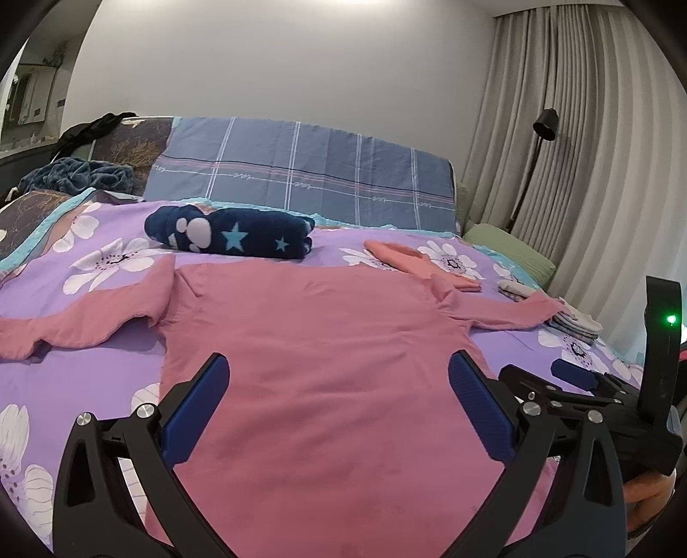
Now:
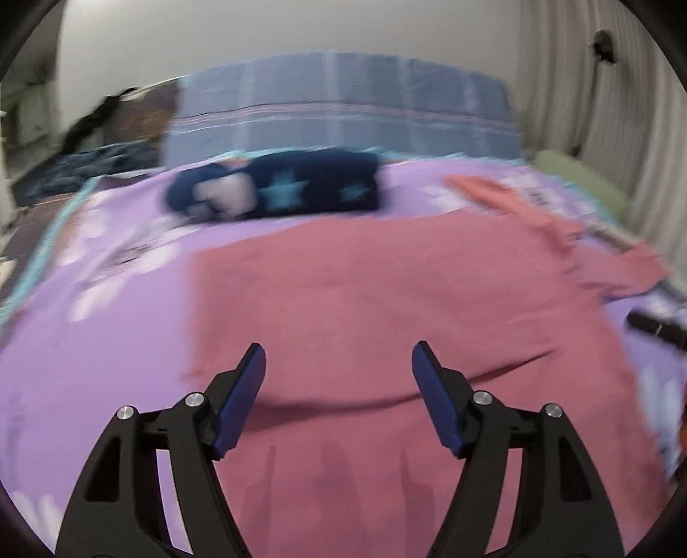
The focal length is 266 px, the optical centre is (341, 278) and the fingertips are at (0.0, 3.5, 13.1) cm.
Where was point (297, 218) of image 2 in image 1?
[240, 257]
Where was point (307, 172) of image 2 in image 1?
[249, 227]
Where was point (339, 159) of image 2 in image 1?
[279, 220]
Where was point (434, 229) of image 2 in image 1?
[336, 275]
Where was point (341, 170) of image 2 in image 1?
[277, 229]
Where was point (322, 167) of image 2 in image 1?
[262, 225]
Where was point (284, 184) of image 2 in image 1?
[232, 232]
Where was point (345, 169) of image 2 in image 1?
[280, 228]
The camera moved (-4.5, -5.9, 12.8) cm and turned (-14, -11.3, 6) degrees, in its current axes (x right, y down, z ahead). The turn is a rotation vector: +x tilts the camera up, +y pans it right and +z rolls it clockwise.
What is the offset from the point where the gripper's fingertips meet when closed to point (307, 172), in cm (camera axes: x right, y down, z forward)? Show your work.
In image 1: (249, 227)
Lens distortion: too large to triangulate
Depth ≈ 32.3 cm
Right of the camera ≈ -4.4 cm
Down from the camera ≈ -13.8 cm
Offset = (right, down, depth) − fingertips = (-4.4, -13.8, 32.3) − (0.0, 3.5, 13.1) = (-4.4, -17.3, 19.2) cm
If I closed now, would that point be between the fingertips? no
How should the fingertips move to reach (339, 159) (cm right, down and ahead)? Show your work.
In image 1: (279, 220)
Lens distortion: too large to triangulate
Depth ≈ 31.9 cm
Right of the camera ≈ -0.3 cm
Down from the camera ≈ -15.5 cm
Offset = (right, down, depth) − fingertips = (-0.3, -15.5, 31.9) − (0.0, 3.5, 13.1) = (-0.3, -19.0, 18.8) cm
If I closed now, would that point be between the fingertips? no
